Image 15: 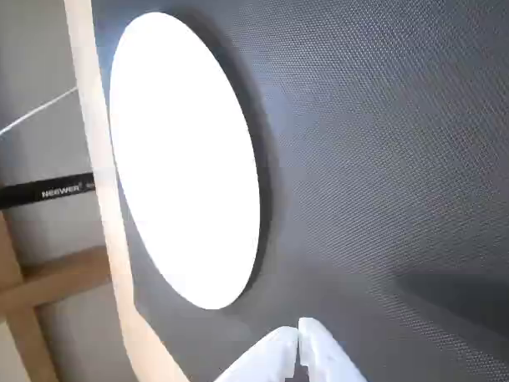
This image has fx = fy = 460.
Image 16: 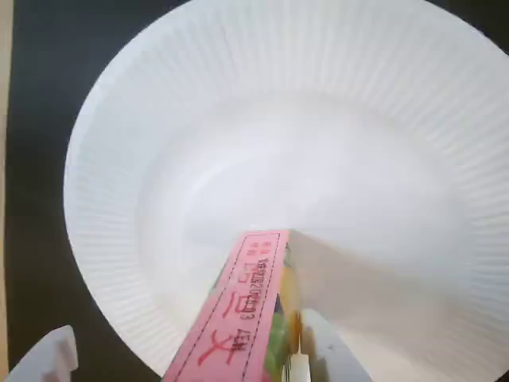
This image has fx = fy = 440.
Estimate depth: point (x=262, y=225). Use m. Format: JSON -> {"estimate_m": 0.16}
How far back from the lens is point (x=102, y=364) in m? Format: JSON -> {"estimate_m": 0.22}
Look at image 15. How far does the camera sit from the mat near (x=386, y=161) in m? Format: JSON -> {"estimate_m": 0.13}
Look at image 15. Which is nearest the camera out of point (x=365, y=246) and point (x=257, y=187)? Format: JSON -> {"estimate": "point (x=365, y=246)"}
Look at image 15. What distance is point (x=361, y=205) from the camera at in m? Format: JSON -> {"estimate_m": 0.14}
